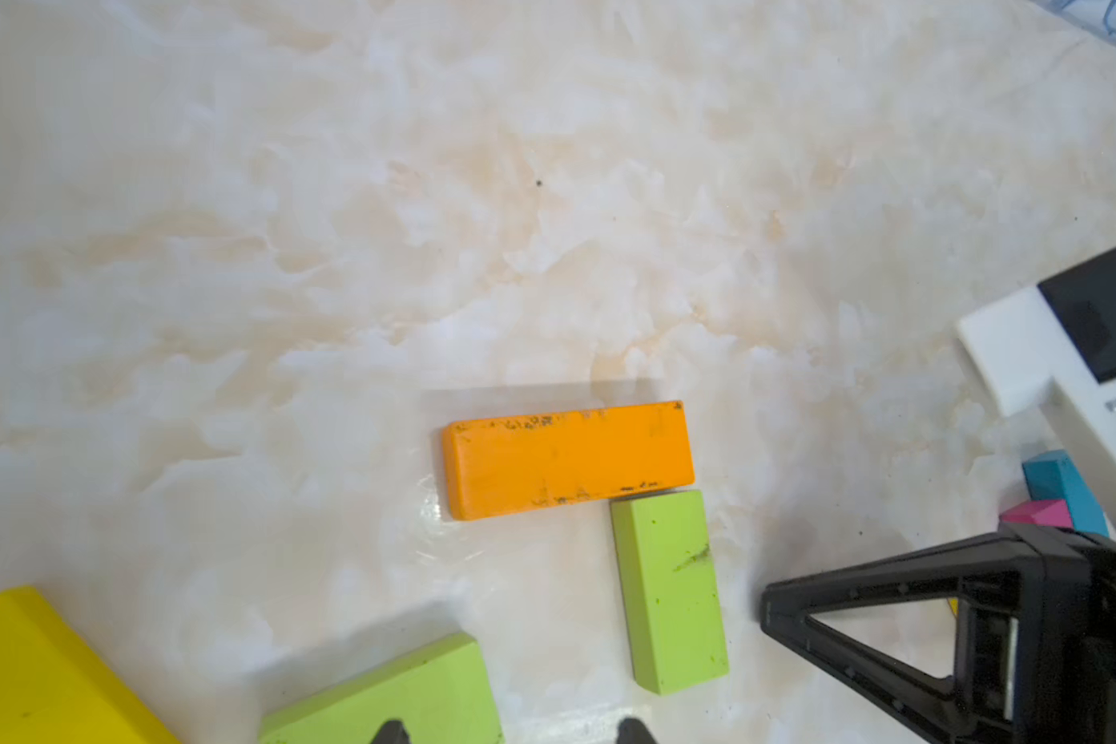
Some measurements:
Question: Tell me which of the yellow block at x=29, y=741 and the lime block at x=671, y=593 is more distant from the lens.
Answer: lime block

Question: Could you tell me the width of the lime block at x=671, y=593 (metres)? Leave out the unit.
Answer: 0.033

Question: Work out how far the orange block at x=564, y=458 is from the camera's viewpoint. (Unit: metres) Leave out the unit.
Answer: 0.173

